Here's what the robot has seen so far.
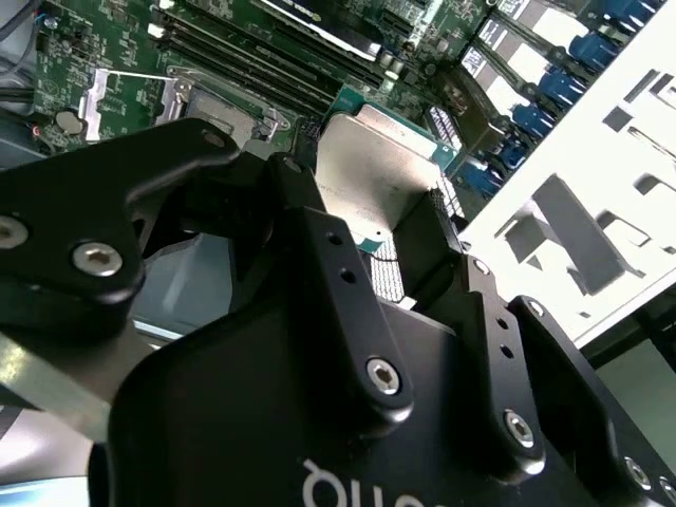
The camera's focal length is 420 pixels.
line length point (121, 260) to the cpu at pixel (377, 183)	0.103 m
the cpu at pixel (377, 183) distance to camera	0.152 m
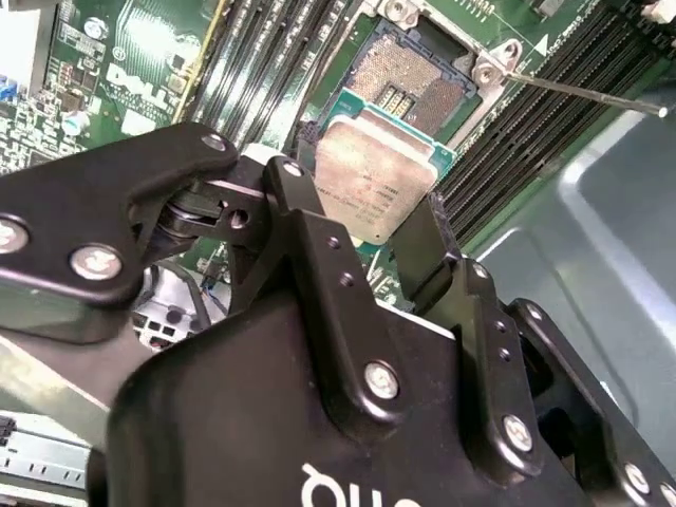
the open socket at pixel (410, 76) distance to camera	0.178 m
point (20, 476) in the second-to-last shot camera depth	0.398 m
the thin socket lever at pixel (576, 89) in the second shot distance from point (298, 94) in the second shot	0.108 m
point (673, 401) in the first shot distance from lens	1.568 m
